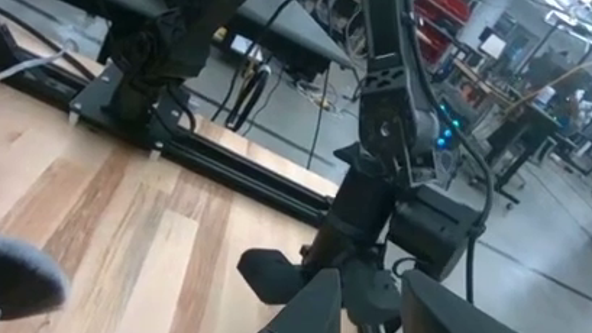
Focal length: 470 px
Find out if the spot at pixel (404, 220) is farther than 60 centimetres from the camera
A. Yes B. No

B

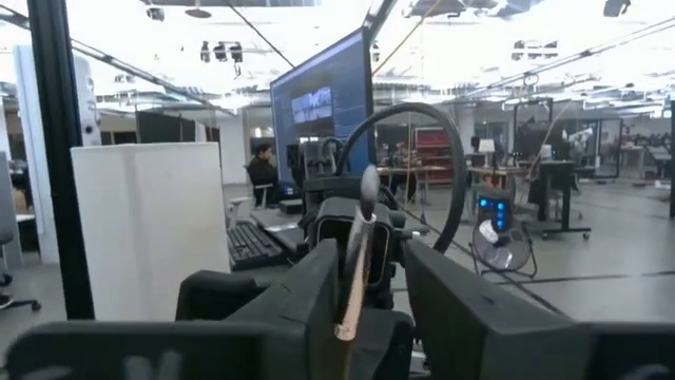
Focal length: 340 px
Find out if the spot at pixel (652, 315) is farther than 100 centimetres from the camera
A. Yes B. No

A

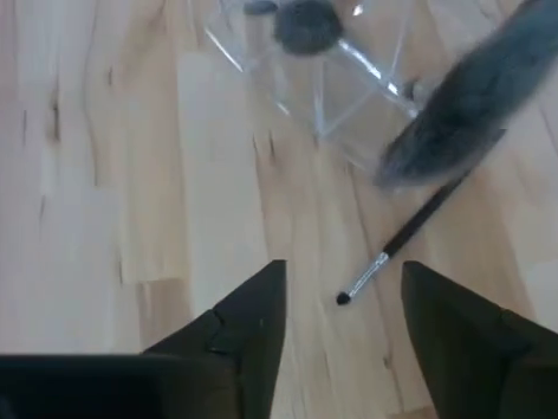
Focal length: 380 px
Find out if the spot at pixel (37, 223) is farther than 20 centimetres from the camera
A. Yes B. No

A

